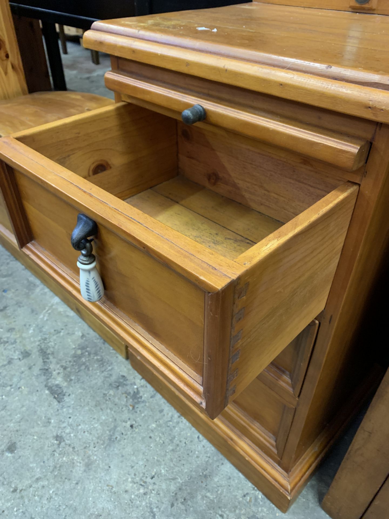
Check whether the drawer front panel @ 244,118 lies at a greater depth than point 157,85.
No.
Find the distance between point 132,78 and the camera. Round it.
0.86 m.
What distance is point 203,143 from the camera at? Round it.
0.99 m.
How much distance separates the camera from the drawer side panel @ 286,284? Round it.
0.62 m.
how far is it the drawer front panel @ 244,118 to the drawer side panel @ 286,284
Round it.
0.23 m.
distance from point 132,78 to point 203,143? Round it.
0.18 m.
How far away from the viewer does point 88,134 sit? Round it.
0.91 m.
